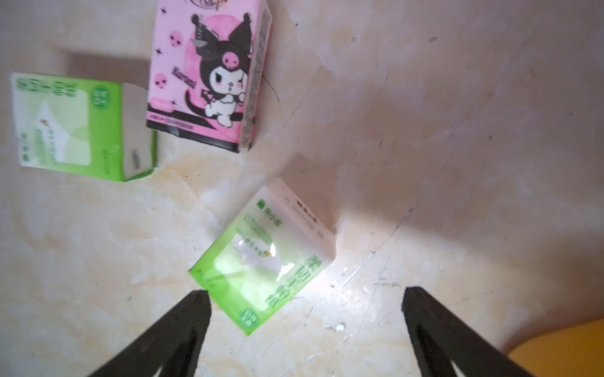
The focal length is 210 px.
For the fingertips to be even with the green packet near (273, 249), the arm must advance 24 mm.
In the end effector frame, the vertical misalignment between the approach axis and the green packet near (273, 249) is 10 mm up.
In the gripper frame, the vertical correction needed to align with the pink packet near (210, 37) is 102 mm up.
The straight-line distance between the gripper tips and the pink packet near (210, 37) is 125 mm.
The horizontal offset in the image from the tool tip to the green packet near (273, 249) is 16 mm left.
